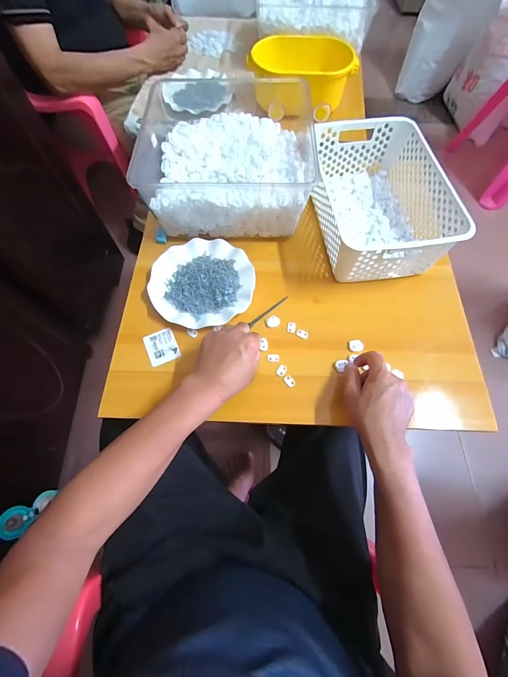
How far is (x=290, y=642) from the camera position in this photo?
29.5cm

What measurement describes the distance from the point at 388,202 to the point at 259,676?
28.38 inches

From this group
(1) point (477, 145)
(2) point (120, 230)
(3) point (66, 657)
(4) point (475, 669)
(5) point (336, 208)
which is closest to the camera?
(4) point (475, 669)

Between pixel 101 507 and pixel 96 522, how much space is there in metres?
0.01

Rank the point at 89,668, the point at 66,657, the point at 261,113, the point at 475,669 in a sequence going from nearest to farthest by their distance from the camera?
1. the point at 475,669
2. the point at 66,657
3. the point at 89,668
4. the point at 261,113

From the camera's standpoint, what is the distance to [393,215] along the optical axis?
59.9 centimetres

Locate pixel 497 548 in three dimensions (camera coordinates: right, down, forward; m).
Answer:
(0.639, 0.552, 0.786)

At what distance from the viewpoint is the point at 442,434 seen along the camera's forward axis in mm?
928

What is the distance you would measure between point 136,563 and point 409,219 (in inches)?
29.15

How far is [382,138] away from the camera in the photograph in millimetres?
595

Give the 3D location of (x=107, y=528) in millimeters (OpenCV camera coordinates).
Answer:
(-159, 206, 326)

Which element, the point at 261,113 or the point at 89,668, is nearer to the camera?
the point at 89,668

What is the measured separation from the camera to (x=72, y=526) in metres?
0.29

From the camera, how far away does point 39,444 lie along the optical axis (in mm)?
774

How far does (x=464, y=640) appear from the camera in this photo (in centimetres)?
28.0

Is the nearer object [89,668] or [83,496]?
[83,496]

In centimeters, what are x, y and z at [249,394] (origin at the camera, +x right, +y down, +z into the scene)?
(-0.8, 9.3, 49.6)

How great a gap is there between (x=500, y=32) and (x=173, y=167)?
161.9 centimetres

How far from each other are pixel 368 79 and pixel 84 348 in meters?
2.34

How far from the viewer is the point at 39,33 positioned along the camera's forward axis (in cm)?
71.0

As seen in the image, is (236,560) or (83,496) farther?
(236,560)

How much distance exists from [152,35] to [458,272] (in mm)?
1475

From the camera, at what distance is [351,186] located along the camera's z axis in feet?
2.09
